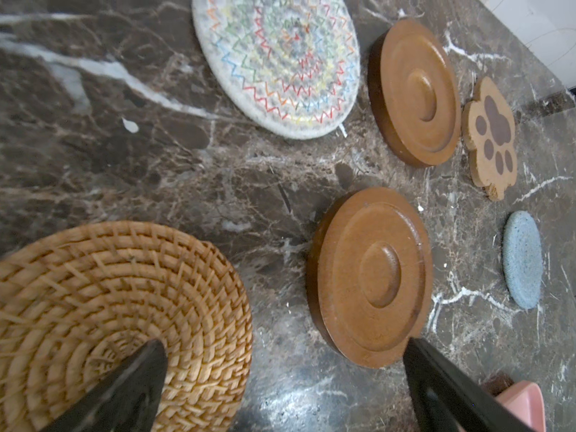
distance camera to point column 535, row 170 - 13.7 inches
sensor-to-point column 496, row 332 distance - 10.2 inches
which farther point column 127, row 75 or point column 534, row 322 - Point column 534, row 322
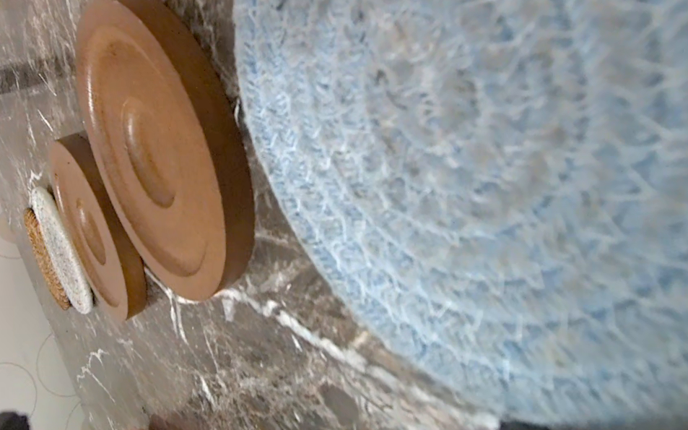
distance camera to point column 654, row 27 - 2.4 inches
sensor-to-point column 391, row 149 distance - 3.7 inches
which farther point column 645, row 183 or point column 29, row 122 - Point column 29, row 122
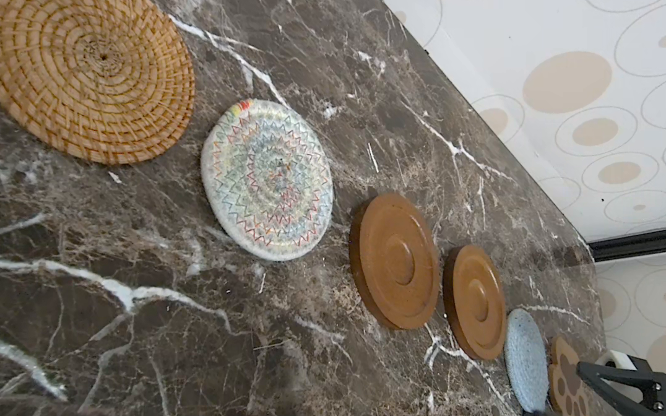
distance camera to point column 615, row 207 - 30.4 inches
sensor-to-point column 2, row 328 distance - 6.6 inches
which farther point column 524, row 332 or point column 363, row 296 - Point column 524, row 332
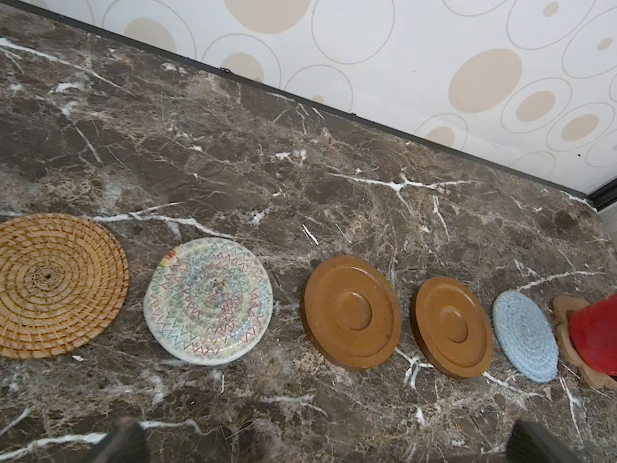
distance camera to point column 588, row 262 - 23.6 inches
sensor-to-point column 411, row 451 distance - 12.9 inches
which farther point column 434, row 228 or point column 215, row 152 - Point column 434, row 228
